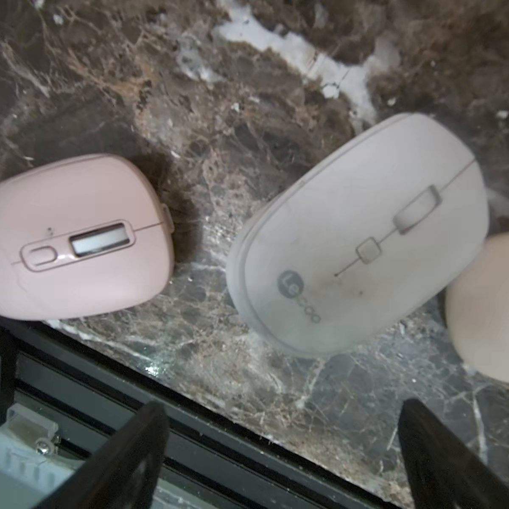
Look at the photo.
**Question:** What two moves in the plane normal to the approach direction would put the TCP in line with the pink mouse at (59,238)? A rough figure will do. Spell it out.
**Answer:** Left eight centimetres; up five centimetres.

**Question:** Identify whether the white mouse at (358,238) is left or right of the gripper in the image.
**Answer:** Right.

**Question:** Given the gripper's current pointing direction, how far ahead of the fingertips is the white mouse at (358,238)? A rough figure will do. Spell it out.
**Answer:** Two centimetres.

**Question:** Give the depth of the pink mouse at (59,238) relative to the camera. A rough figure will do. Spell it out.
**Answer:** Ten centimetres.

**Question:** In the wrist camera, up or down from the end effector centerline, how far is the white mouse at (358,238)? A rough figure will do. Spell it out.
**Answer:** Up five centimetres.

